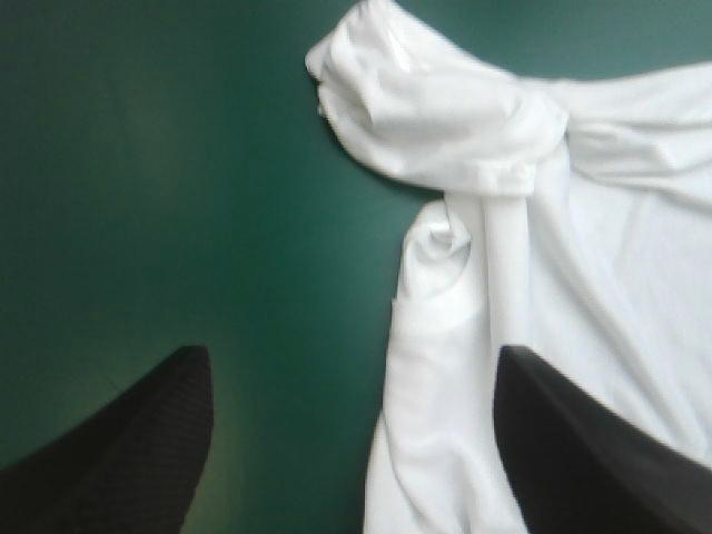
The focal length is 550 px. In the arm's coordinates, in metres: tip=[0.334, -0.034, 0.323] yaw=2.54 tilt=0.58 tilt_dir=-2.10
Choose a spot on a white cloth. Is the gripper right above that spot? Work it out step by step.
White cloth: pixel (564, 245)
Where the gripper would land: (375, 368)
Gap right in the image ≈ 0.132 m
Gap up in the image ≈ 0.077 m
Image right, in the arm's axes = (cos(yaw), sin(yaw)) = (cos(2.54), sin(2.54)) = (-0.824, 0.566)
Image up, in the arm's axes = (-sin(yaw), cos(yaw)) = (-0.566, -0.824)
Move = gap right × image right + gap up × image up = 0.132 × (-0.824, 0.566) + 0.077 × (-0.566, -0.824) = (-0.152, 0.011) m
New position = tip + move = (0.334, -0.034) + (-0.152, 0.011) = (0.182, -0.023) m
Distance to move = √((-0.152)² + 0.011²) = 0.152 m
Lined up (within 0.02 m)? 0.152 ≥ 0.02, so no
